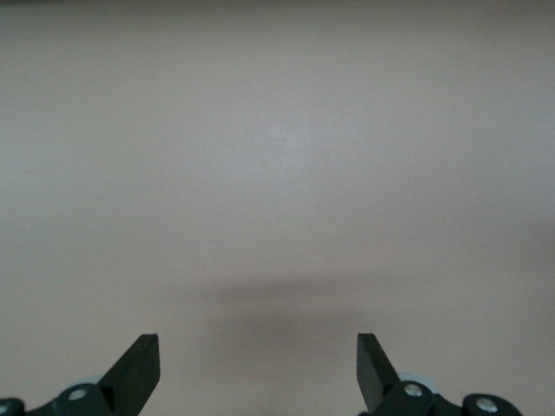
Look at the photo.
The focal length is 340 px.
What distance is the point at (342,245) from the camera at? 57.1 cm
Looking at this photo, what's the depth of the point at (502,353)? 56.9 cm
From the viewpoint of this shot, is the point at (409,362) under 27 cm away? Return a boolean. false
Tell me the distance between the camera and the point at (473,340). 56.9 cm
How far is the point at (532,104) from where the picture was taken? 55.1 cm
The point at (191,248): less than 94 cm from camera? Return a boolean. true
